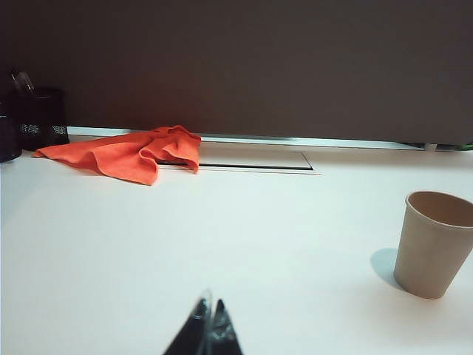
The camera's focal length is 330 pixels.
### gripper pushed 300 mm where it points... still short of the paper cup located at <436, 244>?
No

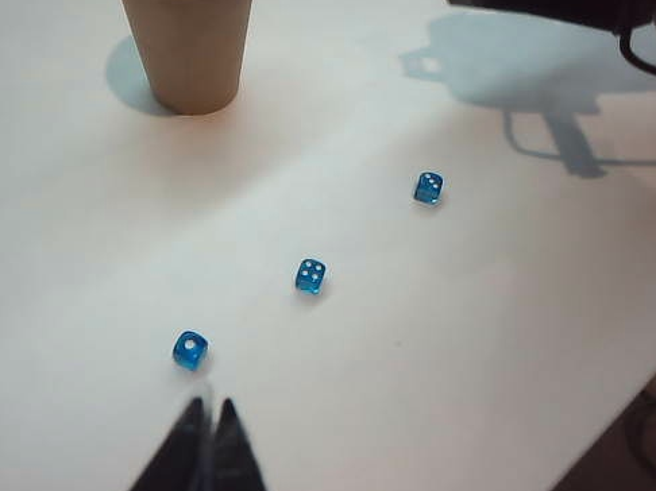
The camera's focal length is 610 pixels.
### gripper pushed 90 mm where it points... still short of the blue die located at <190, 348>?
Yes

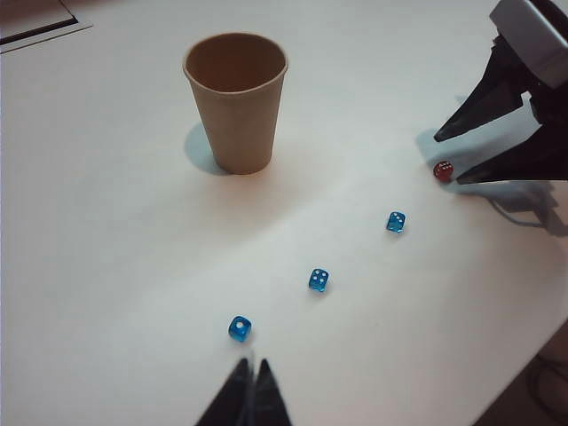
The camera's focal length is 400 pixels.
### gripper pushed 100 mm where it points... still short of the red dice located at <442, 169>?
Yes

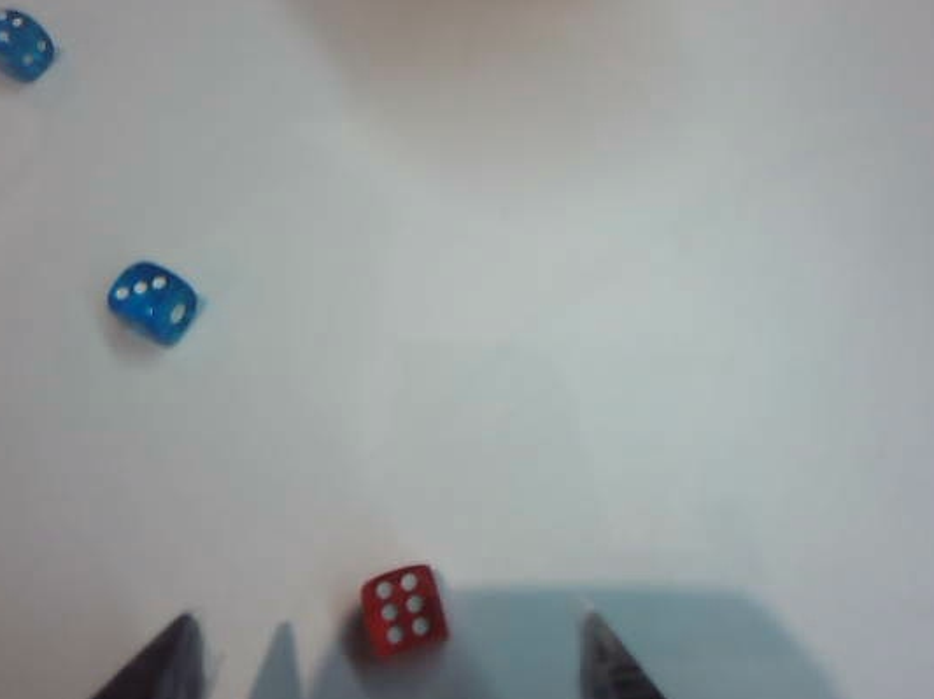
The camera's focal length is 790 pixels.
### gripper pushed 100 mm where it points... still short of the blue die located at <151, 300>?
No

